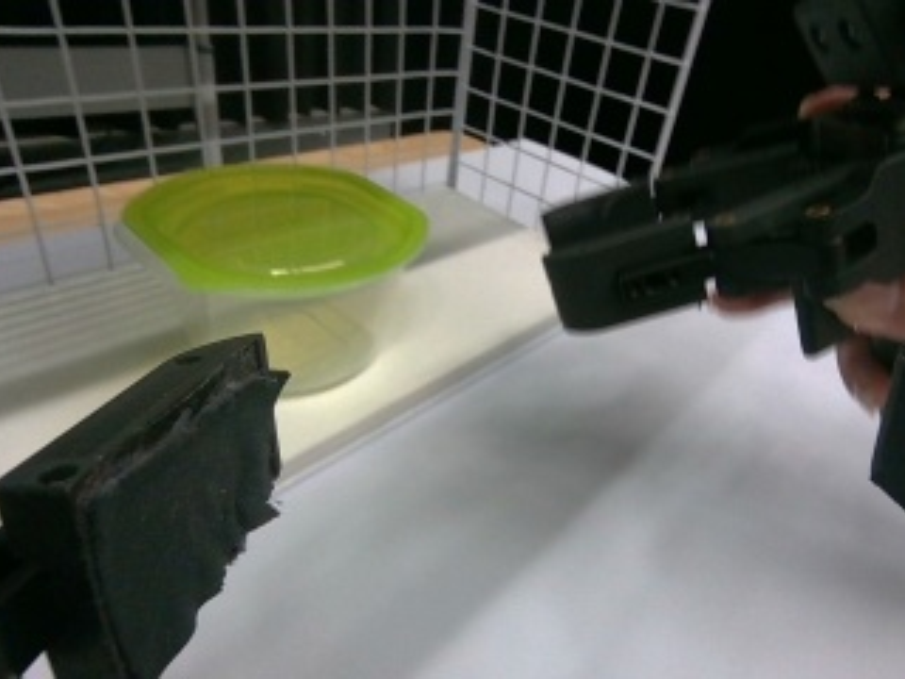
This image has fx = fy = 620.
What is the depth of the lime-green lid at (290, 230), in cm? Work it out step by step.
Physical size: about 10.3 cm
Opposite edges: (131, 230), (425, 230)
Size in the image = 425 - 131 = 294 px
Depth = focal length * physical size / size in the image = 620 * 10.3 / 294 = 21.7 cm
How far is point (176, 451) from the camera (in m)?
0.066
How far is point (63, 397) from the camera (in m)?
0.225
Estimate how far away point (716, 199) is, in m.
0.207
